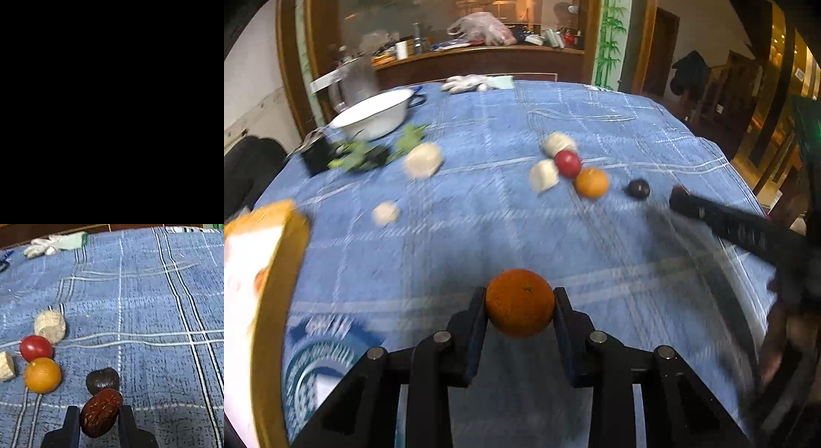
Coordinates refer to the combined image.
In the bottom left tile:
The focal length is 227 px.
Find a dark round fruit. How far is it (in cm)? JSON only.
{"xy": [102, 379], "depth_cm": 17.1}
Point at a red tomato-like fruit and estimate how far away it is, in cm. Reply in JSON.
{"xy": [36, 348], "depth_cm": 20.5}
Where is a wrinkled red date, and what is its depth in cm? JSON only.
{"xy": [101, 412], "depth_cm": 11.6}
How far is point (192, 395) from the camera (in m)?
0.16
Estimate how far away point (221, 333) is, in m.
0.20
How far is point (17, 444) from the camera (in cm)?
16.4
